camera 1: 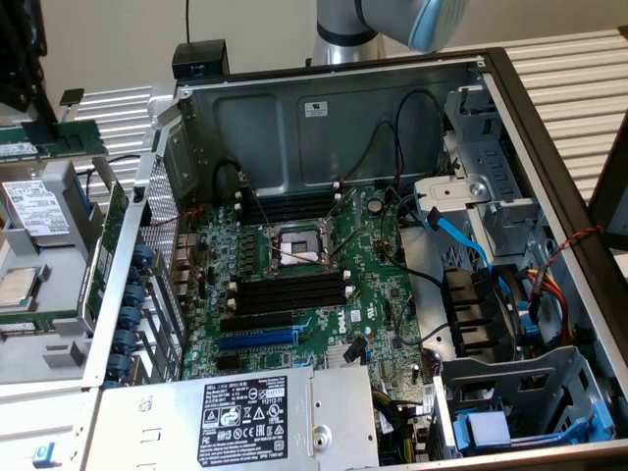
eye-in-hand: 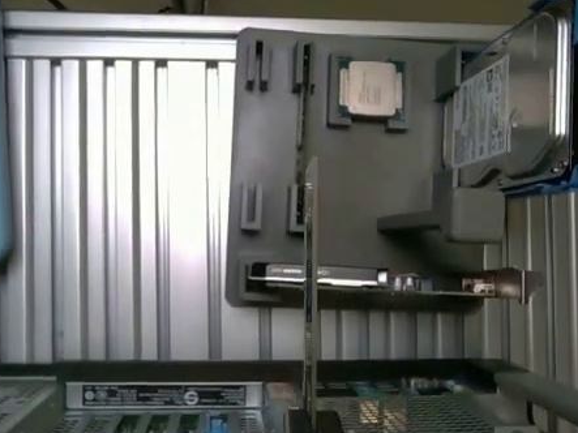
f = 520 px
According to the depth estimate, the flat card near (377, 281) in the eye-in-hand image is 33.0 cm from the camera.
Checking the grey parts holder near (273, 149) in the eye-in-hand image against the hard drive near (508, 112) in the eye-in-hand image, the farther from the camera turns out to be the grey parts holder.
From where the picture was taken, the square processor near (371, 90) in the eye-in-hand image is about 40.2 cm away.
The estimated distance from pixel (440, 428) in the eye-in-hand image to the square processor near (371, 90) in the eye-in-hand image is 24.6 cm.
